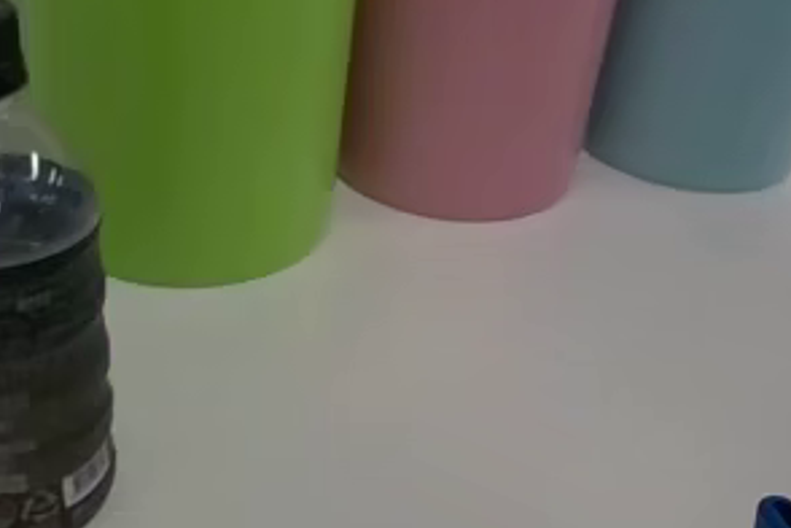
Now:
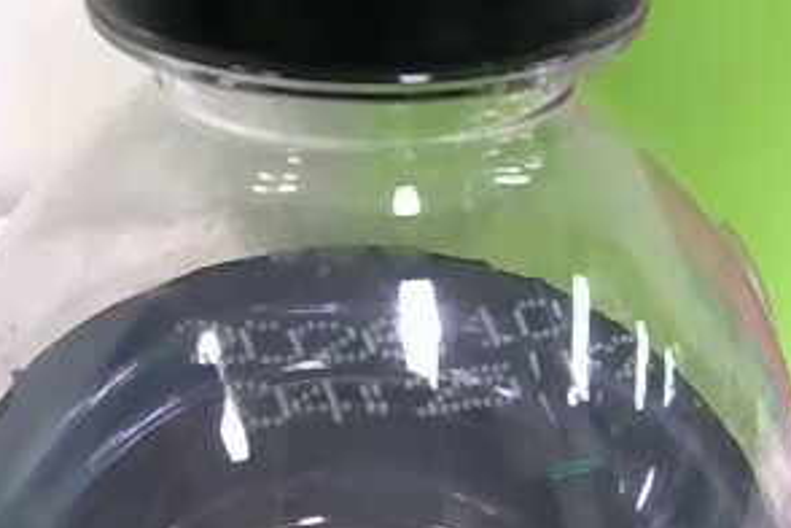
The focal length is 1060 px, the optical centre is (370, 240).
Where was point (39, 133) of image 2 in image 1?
out of view
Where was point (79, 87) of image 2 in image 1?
out of view
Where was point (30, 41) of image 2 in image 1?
out of view
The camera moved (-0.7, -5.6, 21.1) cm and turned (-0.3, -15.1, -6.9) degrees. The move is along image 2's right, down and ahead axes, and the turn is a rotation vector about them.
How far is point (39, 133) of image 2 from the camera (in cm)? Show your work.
Match in image 1: out of view, so can't triangulate
Depth by eye ≈ 39.1 cm
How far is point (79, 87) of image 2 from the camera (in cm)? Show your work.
Match in image 1: out of view, so can't triangulate
Depth by eye ≈ 38.5 cm
